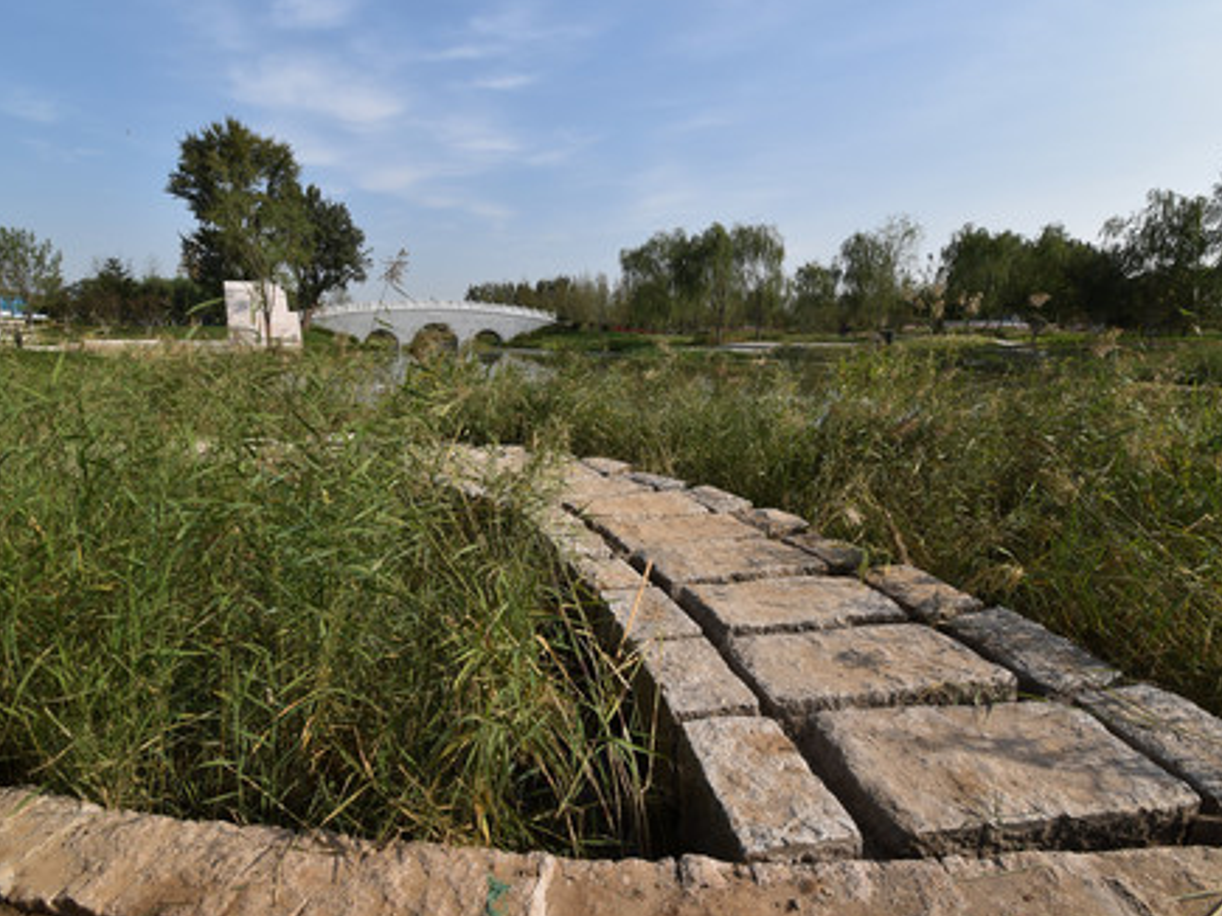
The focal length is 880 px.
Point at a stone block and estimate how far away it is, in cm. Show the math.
Pixel: (993, 779)
Opposite edges: (810, 760), (1198, 802)
Size in pixels = √((1198 - 810)² + (802 - 760)²) = 390 px
True size ≈ 95.2 cm
Distance = focal length · true size / size in pixels = 880 · 95.2 / 390 = 214.8 cm
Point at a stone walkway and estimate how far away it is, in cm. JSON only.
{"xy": [877, 695], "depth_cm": 249.0}
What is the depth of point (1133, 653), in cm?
286.5
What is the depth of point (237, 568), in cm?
247.9
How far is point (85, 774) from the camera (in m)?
2.11
